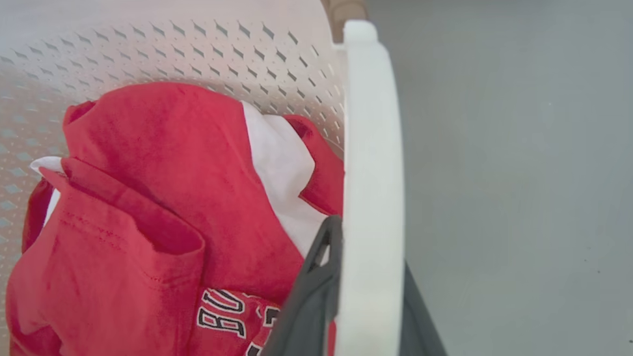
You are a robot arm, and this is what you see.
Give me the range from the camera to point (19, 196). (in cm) around 21.2cm
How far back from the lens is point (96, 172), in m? around 0.167m
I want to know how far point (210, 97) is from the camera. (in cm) around 17.2cm
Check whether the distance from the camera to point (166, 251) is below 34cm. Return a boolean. true
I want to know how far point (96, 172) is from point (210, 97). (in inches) around 2.6in
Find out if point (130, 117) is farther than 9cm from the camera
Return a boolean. true
